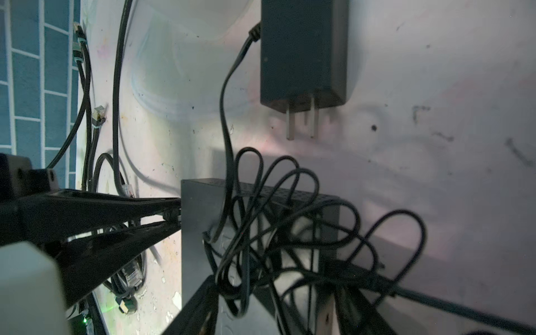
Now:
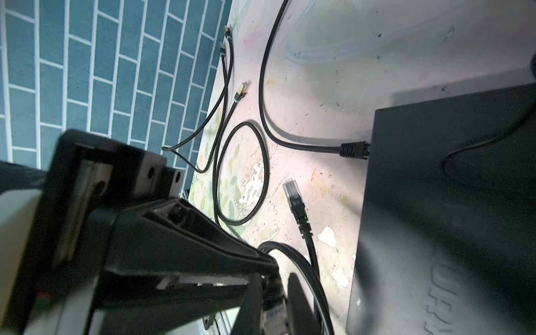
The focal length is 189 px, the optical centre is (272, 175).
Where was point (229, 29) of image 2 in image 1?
[80, 28]
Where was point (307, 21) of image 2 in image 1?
[145, 59]
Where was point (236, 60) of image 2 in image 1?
[93, 72]
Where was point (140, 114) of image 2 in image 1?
out of view
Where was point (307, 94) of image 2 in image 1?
[152, 146]
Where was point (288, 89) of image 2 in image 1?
[138, 134]
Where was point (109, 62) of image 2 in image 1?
out of view
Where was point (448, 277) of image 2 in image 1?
out of view
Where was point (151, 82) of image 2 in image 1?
out of view
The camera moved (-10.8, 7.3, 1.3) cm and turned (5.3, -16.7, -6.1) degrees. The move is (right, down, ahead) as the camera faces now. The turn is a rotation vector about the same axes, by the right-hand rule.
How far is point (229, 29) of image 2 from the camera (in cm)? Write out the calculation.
Same point in image 1: (80, 28)
Lens distortion: small, but non-square pixels can throw off triangulation
Depth ≈ 44.4 cm
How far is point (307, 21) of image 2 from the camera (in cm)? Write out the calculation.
Same point in image 1: (145, 59)
Lens distortion: small, but non-square pixels can throw off triangulation
Depth ≈ 24.2 cm
